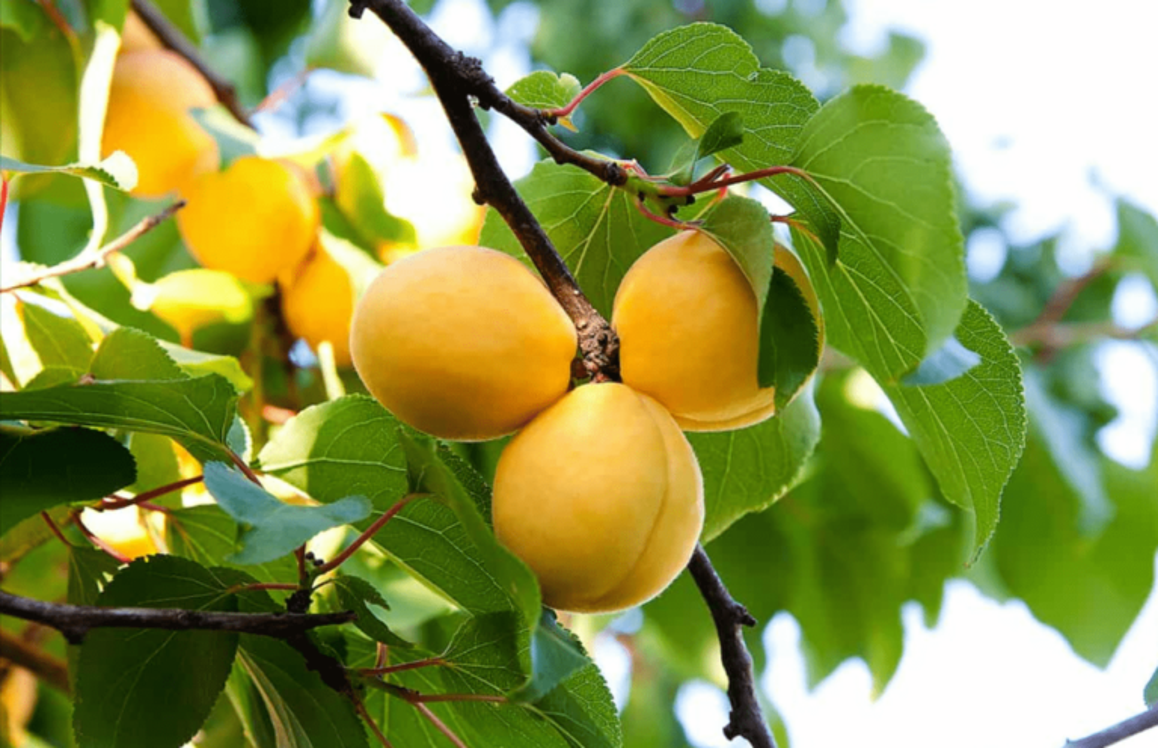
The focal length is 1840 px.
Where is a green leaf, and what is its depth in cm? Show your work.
Position in the image: (885, 228)
Edge pixels: (867, 86), (903, 373)
Apparent size = √((903 - 867)² + (373 - 86)²) = 289 px
Physical size ≈ 5.9 cm
Distance from the camera = focal length × physical size / apparent size = 1840 × 5.9 / 289 = 37.6 cm
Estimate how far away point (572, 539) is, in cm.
37.2
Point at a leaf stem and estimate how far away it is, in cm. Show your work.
Position in the image: (368, 533)
Edge pixels: (318, 575), (427, 493)
Apparent size = √((427 - 318)² + (575 - 493)²) = 136 px
Physical size ≈ 2.9 cm
Distance from the camera = focal length × physical size / apparent size = 1840 × 2.9 / 136 = 39.2 cm
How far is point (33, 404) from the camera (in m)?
0.385
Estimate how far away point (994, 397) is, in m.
0.421
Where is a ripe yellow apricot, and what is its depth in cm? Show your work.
Position in the image: (600, 498)
Edge pixels: (594, 610), (606, 383)
Apparent size = √((606 - 594)² + (610 - 383)²) = 227 px
Physical size ≈ 4.6 cm
Distance from the camera = focal length × physical size / apparent size = 1840 × 4.6 / 227 = 37.3 cm
